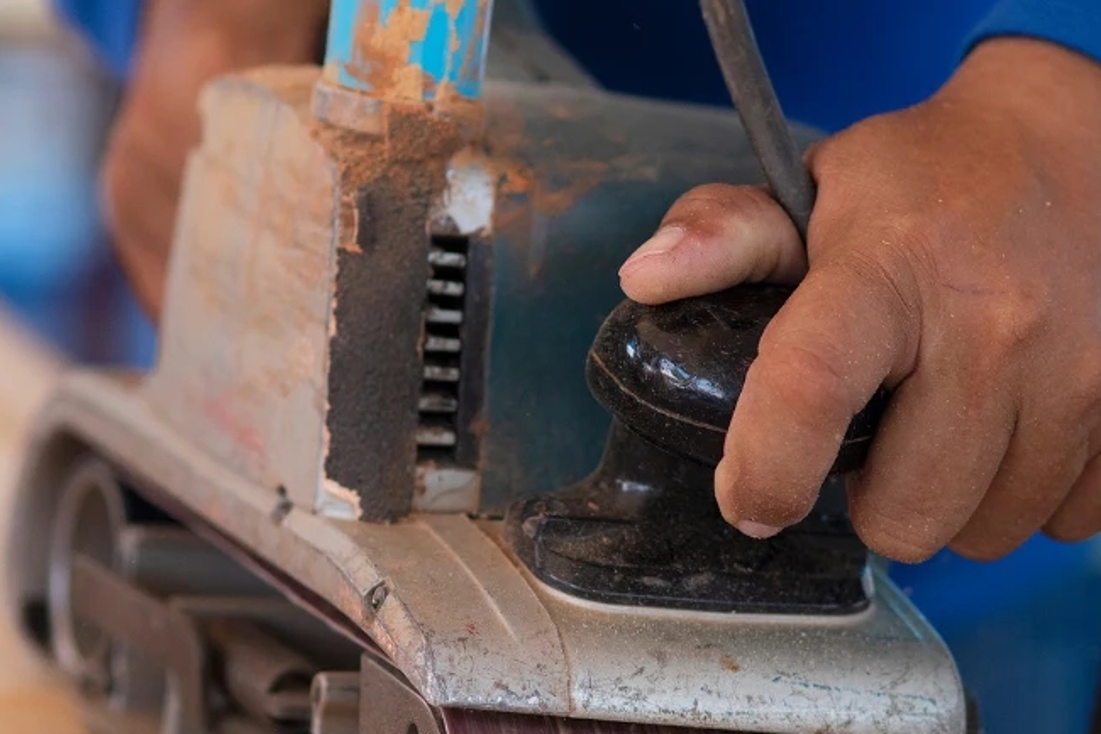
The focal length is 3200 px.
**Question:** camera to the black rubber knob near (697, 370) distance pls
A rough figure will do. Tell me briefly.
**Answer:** Maybe 638 mm.

